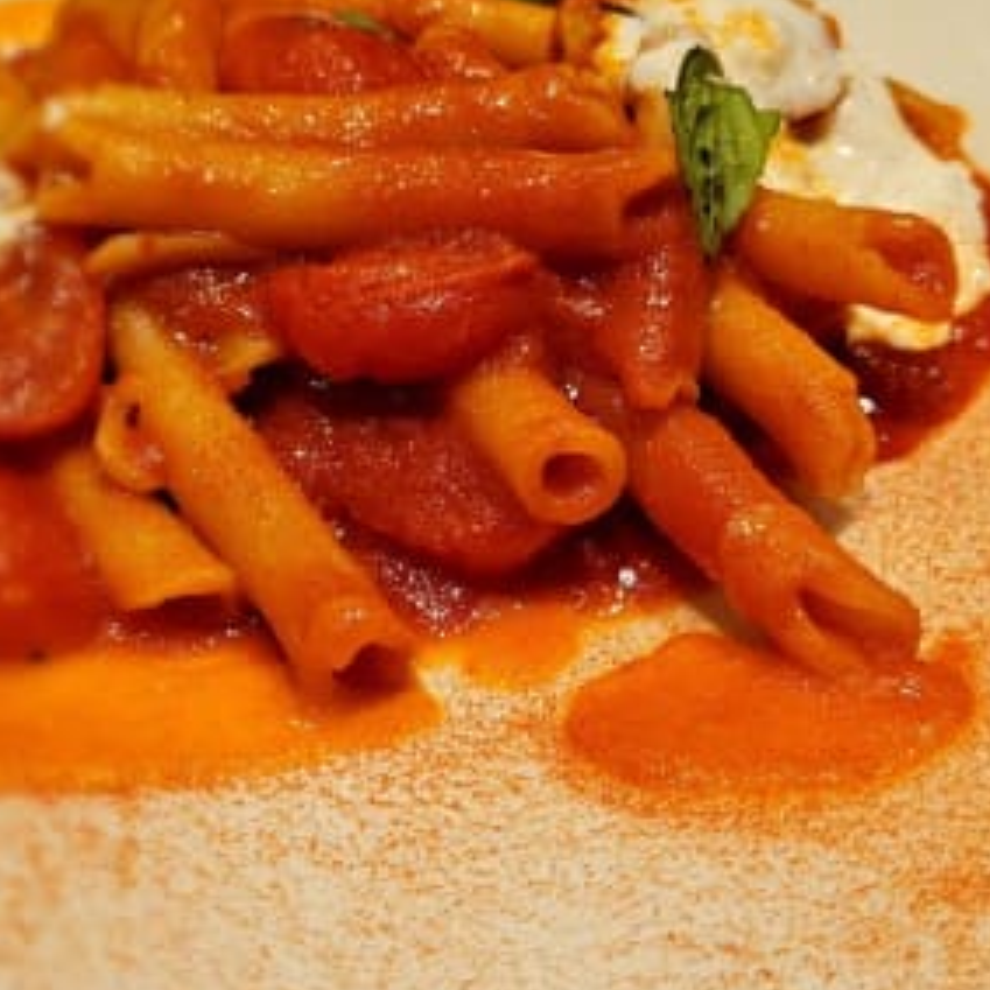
Roughly how far is the penne pasta near column 351, row 187 from the white cheese dollop near column 802, row 92 in the actual scene?
(A) 1cm (B) 2cm (C) 4cm (D) 6cm
(D) 6cm
Roughly how far is the pasta dish near column 344, row 362 from the red sauce smear near column 64, row 711 in the actual scene?
(A) 9cm (B) 5cm
(B) 5cm
how wide would u say the penne pasta near column 351, row 187 is
Roughly is fine.
1cm
distance camera the red sauce smear near column 64, row 711
(A) 10cm (B) 19cm (C) 34cm
(C) 34cm
how far away is the pasta dish from the camera in this shot
(A) 153cm (B) 74cm (C) 36cm (D) 17cm
(C) 36cm
how long is the thing, the penne pasta near column 351, row 187
(A) 4cm (B) 3cm (C) 7cm
(C) 7cm
